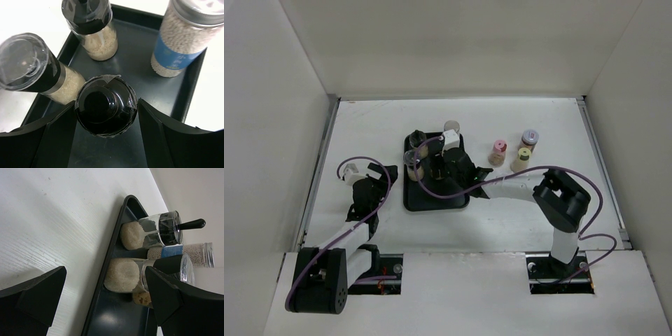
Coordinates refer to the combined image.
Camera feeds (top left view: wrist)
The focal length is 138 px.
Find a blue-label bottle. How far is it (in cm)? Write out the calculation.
Pixel: (182, 39)
Endpoints: (160, 28), (208, 43)
Apparent size = sqrt((208 - 160)**2 + (43 - 28)**2) = 50 px
Real size ~ 5.2 cm
Depth = focal length * real size / apparent size = 138 * 5.2 / 50 = 14.4 cm
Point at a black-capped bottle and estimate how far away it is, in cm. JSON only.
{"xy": [106, 105], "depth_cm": 10.8}
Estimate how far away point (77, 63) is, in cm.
27.1
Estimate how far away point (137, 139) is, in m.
0.222
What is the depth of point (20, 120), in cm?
25.7
